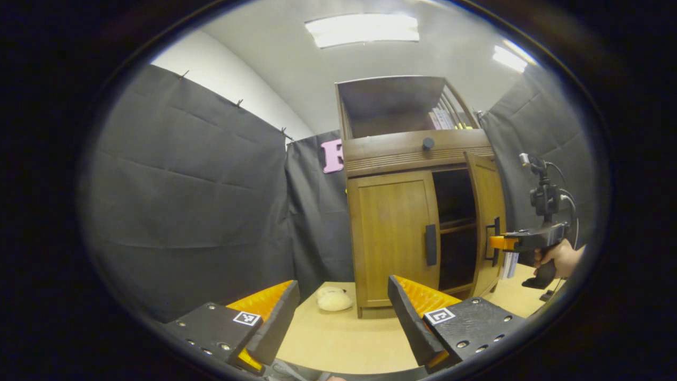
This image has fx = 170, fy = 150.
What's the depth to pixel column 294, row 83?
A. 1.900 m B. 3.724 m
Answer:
A
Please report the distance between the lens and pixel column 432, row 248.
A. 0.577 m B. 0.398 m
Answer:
B
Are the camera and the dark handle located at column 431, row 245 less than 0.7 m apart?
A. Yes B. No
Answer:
A
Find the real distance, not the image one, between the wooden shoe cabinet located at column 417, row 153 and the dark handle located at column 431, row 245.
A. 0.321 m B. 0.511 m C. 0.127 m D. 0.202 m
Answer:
A
